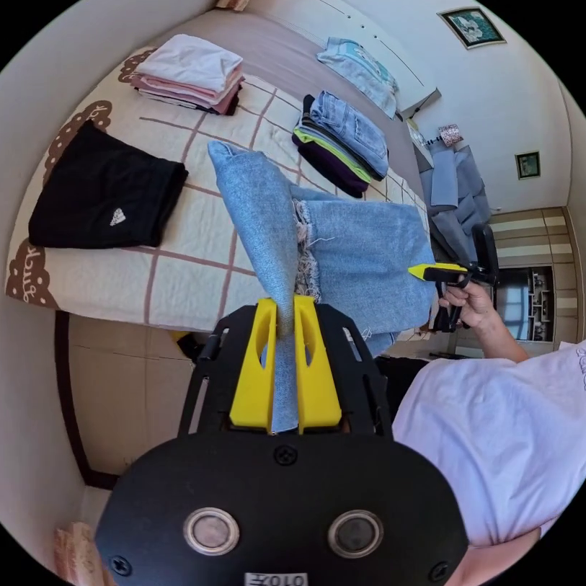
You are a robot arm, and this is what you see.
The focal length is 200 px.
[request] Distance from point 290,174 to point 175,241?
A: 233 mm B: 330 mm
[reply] B
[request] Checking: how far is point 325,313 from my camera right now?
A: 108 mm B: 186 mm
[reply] A
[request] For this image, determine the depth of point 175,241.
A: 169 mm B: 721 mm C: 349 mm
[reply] C
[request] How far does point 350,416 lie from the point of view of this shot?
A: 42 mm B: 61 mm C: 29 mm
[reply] B
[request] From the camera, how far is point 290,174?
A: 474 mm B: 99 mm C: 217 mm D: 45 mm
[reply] A
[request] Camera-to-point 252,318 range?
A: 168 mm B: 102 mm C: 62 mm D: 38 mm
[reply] B
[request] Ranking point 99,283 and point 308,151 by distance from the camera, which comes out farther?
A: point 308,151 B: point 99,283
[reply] A
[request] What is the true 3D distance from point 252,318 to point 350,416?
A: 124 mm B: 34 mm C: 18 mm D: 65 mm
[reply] D
